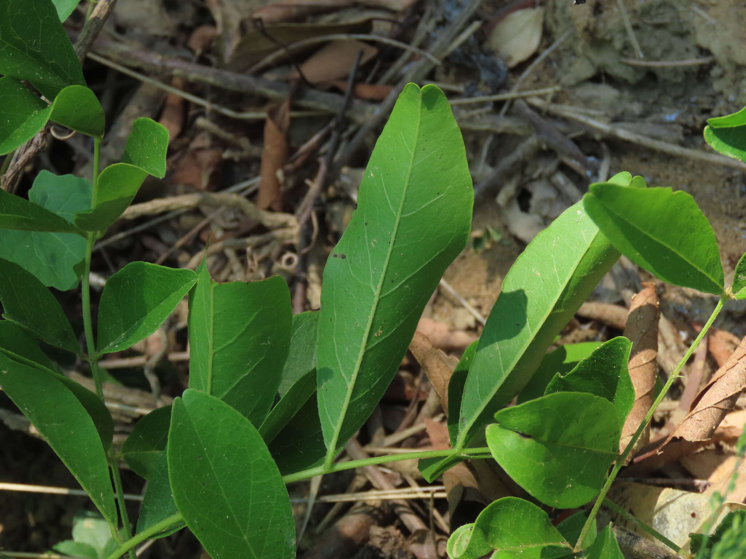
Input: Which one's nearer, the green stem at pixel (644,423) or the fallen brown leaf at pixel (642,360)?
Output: green stem
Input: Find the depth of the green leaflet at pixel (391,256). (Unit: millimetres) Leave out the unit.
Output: 133
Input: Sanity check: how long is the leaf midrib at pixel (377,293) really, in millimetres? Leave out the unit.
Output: 60
